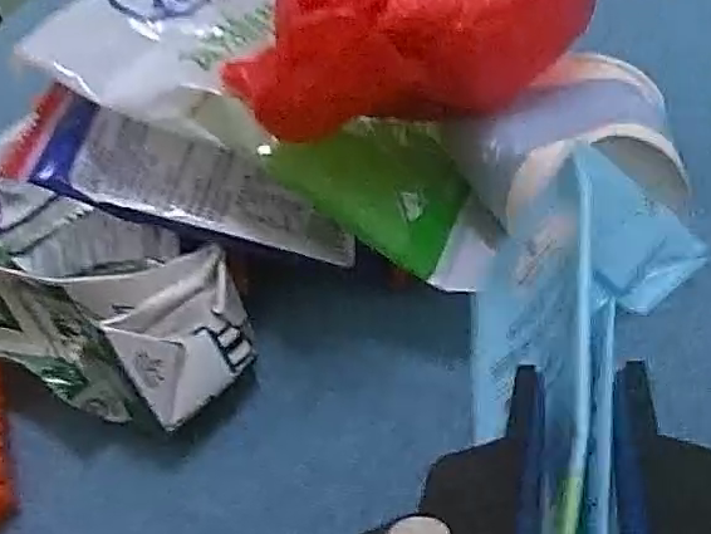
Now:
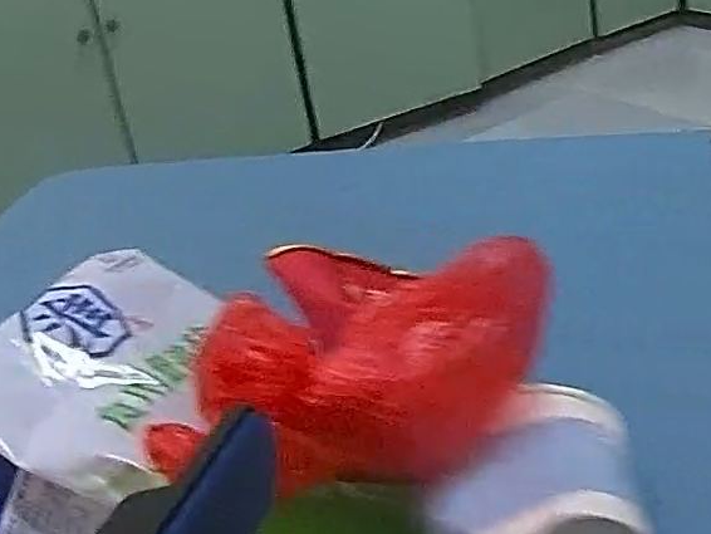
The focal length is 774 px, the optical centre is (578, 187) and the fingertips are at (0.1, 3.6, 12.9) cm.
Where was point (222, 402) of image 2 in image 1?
[303, 27]
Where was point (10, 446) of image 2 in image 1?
[92, 89]
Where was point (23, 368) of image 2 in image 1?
[107, 27]
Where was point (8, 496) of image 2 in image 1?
[82, 144]
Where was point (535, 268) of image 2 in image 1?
out of view
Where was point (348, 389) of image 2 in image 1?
[422, 11]
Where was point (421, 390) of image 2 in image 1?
[486, 20]
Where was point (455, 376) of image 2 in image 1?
[517, 12]
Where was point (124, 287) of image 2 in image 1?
out of view
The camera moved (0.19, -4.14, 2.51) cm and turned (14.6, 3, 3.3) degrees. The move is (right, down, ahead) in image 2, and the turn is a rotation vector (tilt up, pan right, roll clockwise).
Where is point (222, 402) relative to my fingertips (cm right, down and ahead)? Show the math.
Match in image 1: (303, 27)
Lens distortion: too large to triangulate
Depth ≈ 16.7 cm
Right of the camera ≈ -8.6 cm
Down from the camera ≈ 5.2 cm
Offset = (right, down, depth) - fingertips = (-8.6, 5.2, 16.7) - (0.1, 3.6, 12.9) = (-8.7, 1.6, 3.8) cm
Between the fingers? no
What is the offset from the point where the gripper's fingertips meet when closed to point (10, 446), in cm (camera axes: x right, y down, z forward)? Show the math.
Match in image 1: (92, 89)
Lens distortion: too large to triangulate
Depth ≈ 15.5 cm
Right of the camera ≈ -15.0 cm
Down from the camera ≈ 6.9 cm
Offset = (right, down, depth) - fingertips = (-15.0, 6.9, 15.5) - (0.1, 3.6, 12.9) = (-15.1, 3.3, 2.6) cm
Between the fingers? no
